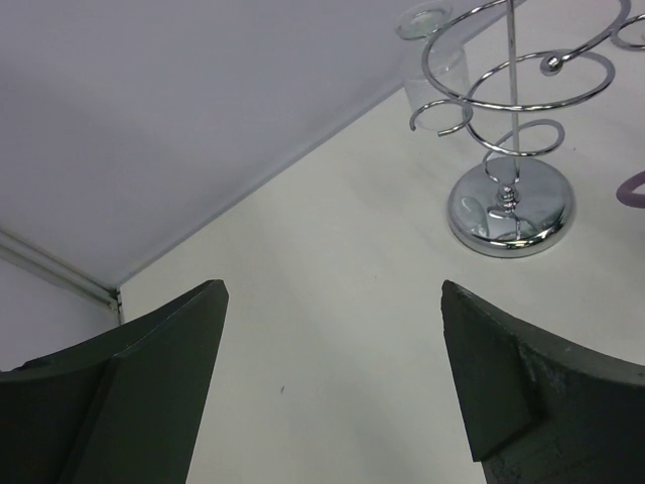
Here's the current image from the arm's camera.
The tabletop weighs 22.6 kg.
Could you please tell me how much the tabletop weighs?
22.6 kg
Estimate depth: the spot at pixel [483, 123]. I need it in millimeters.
Around 588 millimetres
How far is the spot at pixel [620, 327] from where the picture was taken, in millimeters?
Around 380 millimetres
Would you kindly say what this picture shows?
Two dark gripper fingers are open above a white table, with a shiny spiral metal stand, a clear cup beside it and part of a purple curved object at the right edge, next to a pale grey partition.
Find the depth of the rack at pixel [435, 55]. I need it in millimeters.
Around 368 millimetres
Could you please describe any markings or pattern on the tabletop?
The tabletop is plain and smooth, with a few tiny dark specks.
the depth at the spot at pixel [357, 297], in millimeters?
Around 511 millimetres
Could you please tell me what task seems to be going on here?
The gripper seems to be working near a shiny spiral metal stand, perhaps to put a cup on it or take one off, though it isn't holding anything yet.
